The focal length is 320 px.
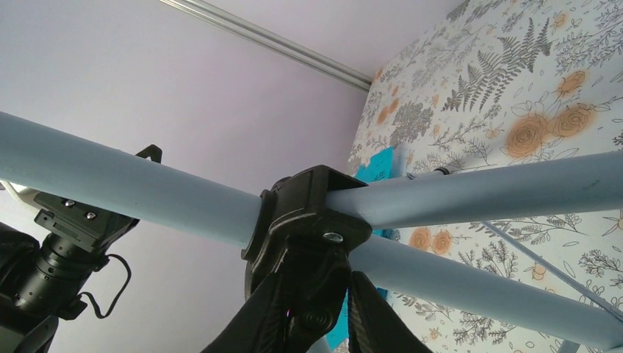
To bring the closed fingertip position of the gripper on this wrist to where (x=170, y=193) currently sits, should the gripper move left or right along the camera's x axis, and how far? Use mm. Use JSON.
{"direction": "left", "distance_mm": 46}

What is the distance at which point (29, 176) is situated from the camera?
0.090 meters

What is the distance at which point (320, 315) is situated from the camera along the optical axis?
85 mm

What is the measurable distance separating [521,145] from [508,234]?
0.293 ft

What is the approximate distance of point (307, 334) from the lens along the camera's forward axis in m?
0.085

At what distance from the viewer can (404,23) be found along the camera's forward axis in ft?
1.929

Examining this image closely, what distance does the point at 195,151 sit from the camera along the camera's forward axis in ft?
2.352

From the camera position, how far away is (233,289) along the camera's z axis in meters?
0.727

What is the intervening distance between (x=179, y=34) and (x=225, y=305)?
62.9 cm

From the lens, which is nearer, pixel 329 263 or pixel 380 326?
pixel 380 326

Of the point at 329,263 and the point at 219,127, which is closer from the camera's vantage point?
the point at 329,263

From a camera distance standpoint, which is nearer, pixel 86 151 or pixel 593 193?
pixel 593 193

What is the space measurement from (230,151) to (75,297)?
0.436 meters

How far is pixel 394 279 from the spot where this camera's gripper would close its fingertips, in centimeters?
3.9

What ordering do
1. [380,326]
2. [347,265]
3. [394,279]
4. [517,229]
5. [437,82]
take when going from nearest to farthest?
1. [380,326]
2. [347,265]
3. [394,279]
4. [517,229]
5. [437,82]

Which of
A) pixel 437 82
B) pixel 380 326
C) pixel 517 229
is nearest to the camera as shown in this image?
pixel 380 326

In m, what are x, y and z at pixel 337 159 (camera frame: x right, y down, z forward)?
(0.063, -0.052, 0.812)

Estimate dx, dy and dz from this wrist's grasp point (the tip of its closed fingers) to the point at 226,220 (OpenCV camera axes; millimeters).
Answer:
(-29, -21, 5)

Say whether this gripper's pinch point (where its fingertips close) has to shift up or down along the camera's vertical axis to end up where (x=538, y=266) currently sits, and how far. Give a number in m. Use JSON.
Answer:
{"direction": "down", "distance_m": 0.036}

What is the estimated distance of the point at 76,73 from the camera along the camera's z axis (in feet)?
2.157

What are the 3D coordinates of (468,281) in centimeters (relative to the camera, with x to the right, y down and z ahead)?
(6.3, 4.2, 12.8)

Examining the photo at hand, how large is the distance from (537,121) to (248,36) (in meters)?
0.653

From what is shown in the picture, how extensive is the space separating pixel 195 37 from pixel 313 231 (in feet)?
2.541

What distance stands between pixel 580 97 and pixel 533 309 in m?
0.223

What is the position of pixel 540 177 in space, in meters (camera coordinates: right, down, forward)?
(0.054, 0.000, 0.074)

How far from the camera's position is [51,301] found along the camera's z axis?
0.339 meters

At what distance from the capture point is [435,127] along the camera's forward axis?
1.502 feet
